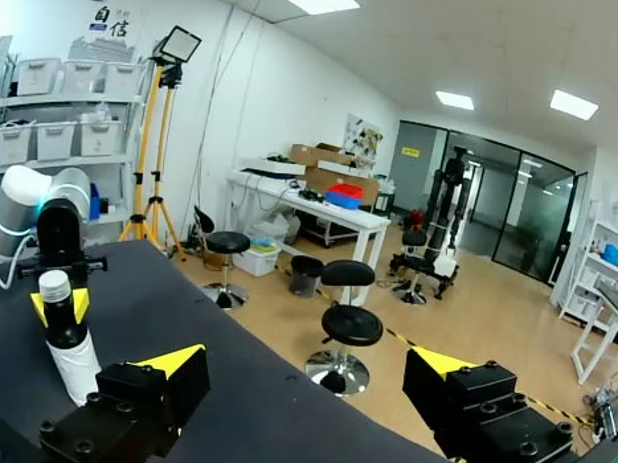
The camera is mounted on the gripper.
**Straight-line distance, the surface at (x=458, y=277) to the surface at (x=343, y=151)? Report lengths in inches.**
101.1 inches

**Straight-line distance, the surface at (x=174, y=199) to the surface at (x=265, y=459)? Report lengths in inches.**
102.0 inches

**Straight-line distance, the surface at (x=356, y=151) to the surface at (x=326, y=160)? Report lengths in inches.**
50.4 inches

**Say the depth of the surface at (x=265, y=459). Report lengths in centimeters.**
25.3 centimeters

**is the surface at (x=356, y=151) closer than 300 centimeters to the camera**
No

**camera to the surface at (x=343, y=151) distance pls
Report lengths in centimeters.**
422.7 centimeters

